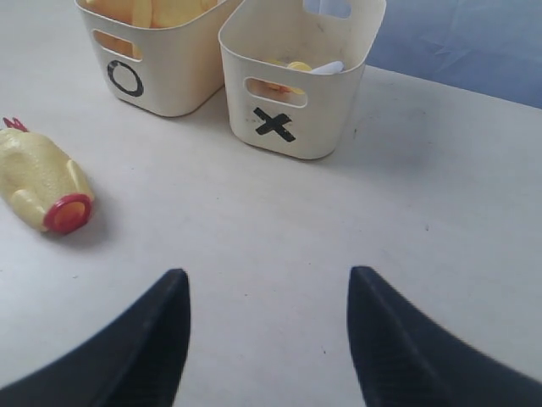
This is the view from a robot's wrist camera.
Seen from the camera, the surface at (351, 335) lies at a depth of 4.5in.
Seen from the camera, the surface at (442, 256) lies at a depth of 18.6in.
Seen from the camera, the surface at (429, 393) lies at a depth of 2.6in.
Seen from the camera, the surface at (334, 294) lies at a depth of 17.1in.
